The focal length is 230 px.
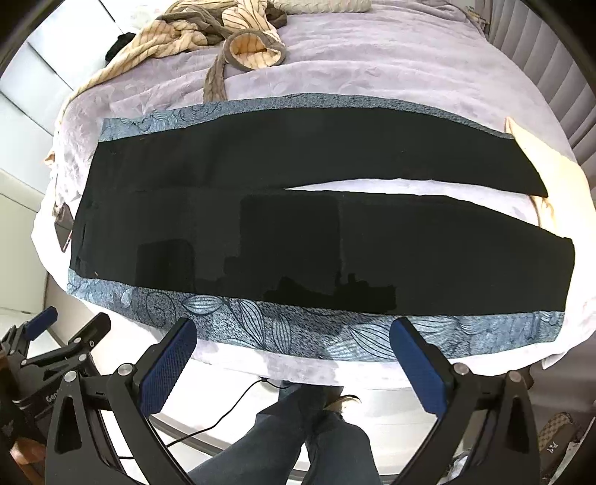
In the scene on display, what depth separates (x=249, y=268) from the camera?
0.224 meters

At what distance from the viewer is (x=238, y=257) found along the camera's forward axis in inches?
9.08

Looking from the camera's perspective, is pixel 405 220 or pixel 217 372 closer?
pixel 405 220

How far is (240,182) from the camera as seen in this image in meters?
0.268

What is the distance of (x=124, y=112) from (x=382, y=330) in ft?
1.837

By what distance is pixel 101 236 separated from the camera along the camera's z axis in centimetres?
28.3

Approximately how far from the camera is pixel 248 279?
22.0 cm

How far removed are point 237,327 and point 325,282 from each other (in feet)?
0.314

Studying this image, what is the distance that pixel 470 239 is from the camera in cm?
17.5

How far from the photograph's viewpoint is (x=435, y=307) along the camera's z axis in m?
0.173

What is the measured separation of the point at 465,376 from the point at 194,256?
260mm

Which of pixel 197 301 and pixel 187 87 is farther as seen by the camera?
pixel 187 87

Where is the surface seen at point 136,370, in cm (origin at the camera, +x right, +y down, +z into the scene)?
(-6.3, 4.7, 6.6)

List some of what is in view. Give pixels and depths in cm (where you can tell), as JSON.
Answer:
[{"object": "blue leaf-print cloth", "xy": [283, 328], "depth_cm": 20.2}, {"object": "lavender bed", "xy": [373, 60]}]

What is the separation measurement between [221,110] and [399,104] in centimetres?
26.8

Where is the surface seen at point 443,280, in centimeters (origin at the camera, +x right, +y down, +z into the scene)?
(13.7, 2.5, 17.5)

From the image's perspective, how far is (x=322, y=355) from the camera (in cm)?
19.5

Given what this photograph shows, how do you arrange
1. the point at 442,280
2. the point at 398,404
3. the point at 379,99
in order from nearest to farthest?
the point at 442,280 < the point at 379,99 < the point at 398,404
